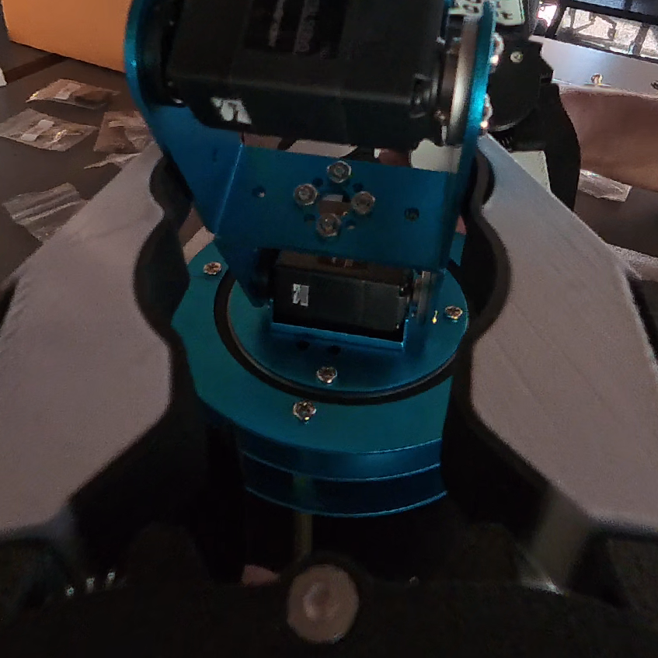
Distance of the orange box near (61, 2) from the lens? About 48.5 cm.
Hey, which is nearer the camera, the spot at (552, 360) or the spot at (435, 222)? The spot at (552, 360).
If you stretched a string from the spot at (435, 222) straight to the spot at (113, 62), how long would it be? About 47.5 cm.
What distance separates the orange box near (61, 2) from the spot at (315, 600)? About 56.9 cm.
